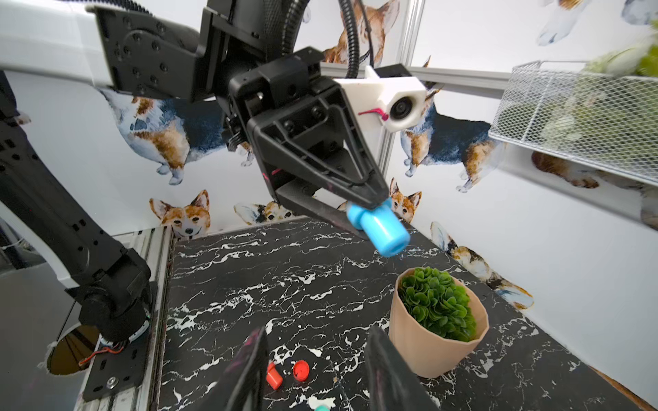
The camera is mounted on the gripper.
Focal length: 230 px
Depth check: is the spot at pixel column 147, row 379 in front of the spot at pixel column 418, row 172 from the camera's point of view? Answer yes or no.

Yes

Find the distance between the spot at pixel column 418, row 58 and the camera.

662 mm

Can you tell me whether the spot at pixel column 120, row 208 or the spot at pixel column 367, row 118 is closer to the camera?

The spot at pixel column 367, row 118

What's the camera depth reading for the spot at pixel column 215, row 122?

598 mm

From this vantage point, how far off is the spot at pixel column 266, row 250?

612 mm

